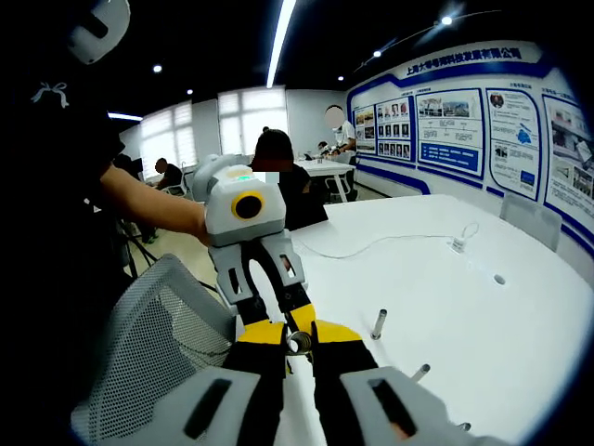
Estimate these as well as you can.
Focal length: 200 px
I wonder if point (164, 238) is further away from the camera than point (253, 97).
A) Yes
B) No
Answer: B) No
quick q: point (198, 254) under 1 meter from the cam?
A) No
B) Yes
Answer: A) No
please estimate depth for point (449, 130)
A) 1.6 meters
B) 1.0 meters
Answer: A) 1.6 meters
I want to know how far point (348, 269) is from the camera.
A) 0.4 meters
B) 0.2 meters
Answer: A) 0.4 meters
Give an estimate of the distance between point (253, 97) and point (288, 274).
A) 3.3 meters
B) 4.9 meters
Answer: B) 4.9 meters
